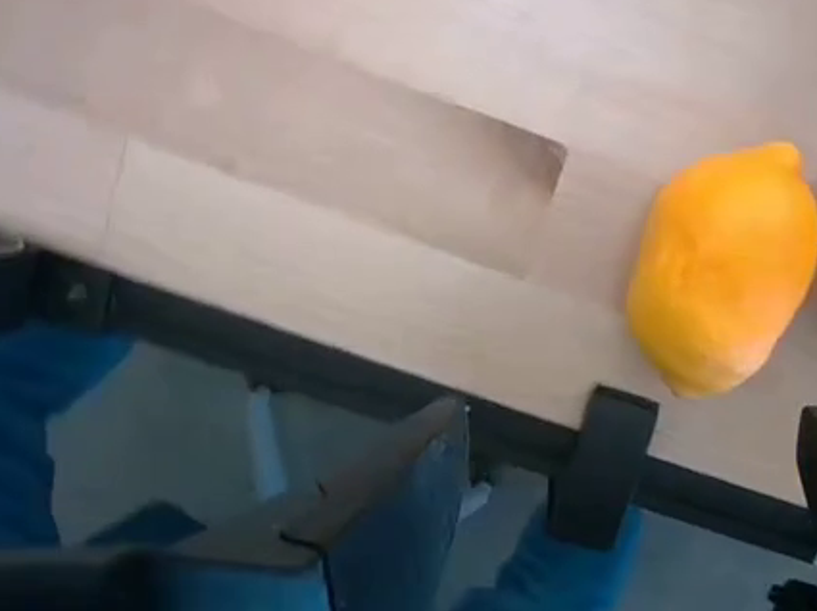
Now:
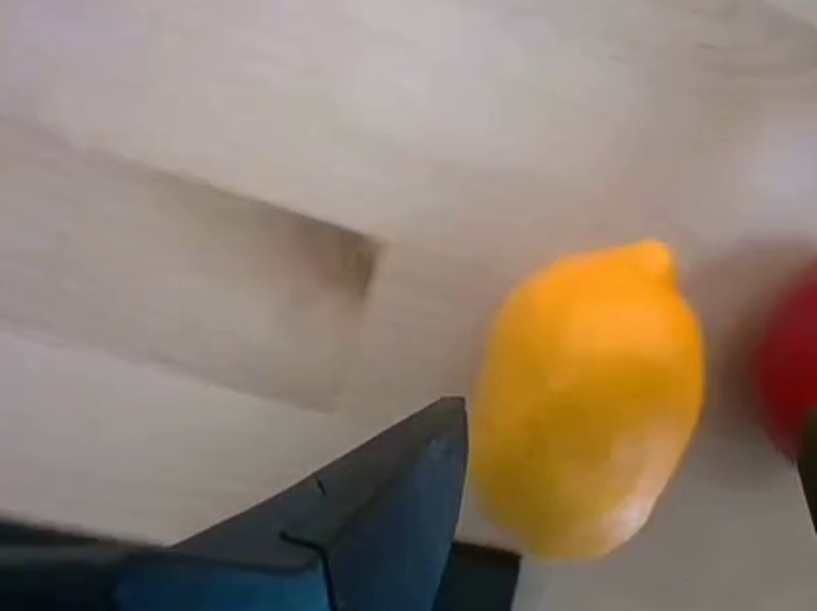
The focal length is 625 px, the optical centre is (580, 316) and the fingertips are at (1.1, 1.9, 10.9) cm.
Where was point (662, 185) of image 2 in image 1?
[792, 107]
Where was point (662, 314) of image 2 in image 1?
[788, 197]
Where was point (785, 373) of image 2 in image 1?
out of view
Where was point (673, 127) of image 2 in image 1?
[805, 60]
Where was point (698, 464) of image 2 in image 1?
out of view
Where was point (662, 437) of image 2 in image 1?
[786, 294]
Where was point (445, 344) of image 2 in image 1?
[609, 230]
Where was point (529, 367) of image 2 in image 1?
[682, 235]
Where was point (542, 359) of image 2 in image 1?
[693, 228]
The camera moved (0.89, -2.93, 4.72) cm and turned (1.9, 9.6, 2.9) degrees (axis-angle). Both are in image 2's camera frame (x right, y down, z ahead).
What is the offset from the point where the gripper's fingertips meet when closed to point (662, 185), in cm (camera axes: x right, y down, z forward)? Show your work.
Same point in image 1: (792, 107)
Lens distortion: small
Corrected for the turn = (792, 107) rotated by (-1.9, -9.6, -2.9) degrees = (669, 130)
Parallax in y = 130 - 185 = -55 px
Pixels from centre = 130 - 316 = -186 px
Depth = (focal length * move down - pixels from centre * move ahead) / parallax = (625 * (-2.93) - (-186) * 4.72) / (-55) = (-1831.25 - (-877.92)) / (-55) = -953.33 / (-55) = 17.3 cm
Right of the camera = (x - centre x) * depth / focal length = (662 - 580) * 17.3 / 625 = 2.3 cm
Down from the camera = (y - centre y) * depth / focal length = (185 - 316) * 17.3 / 625 = -3.6 cm
From the fingertips = (right, down, depth) - fingertips = (2.3, -3.6, 17.3) - (1.1, 1.9, 10.9) = (1.2, -5.5, 6.4) cm
Between the fingers? no
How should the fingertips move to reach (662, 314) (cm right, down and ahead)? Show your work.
Same point in image 1: (788, 197)
Lens distortion: small
Corrected for the turn = (788, 197) rotated by (-1.9, -9.6, -2.9) degrees = (671, 215)
Parallax in y = 215 - 314 = -99 px
Pixels from centre = 215 - 316 = -101 px
Depth = (focal length * move down - pixels from centre * move ahead) / parallax = (625 * (-2.93) - (-101) * 4.72) / (-99) = (-1831.25 - (-476.72)) / (-99) = -1354.53 / (-99) = 13.7 cm
Right of the camera = (x - centre x) * depth / focal length = (662 - 580) * 13.7 / 625 = 1.8 cm
Down from the camera = (y - centre y) * depth / focal length = (314 - 316) * 13.7 / 625 = 0.0 cm
From the fingertips = (right, down, depth) - fingertips = (1.8, 0.0, 13.7) - (1.1, 1.9, 10.9) = (0.7, -1.9, 2.8) cm
Between the fingers? no
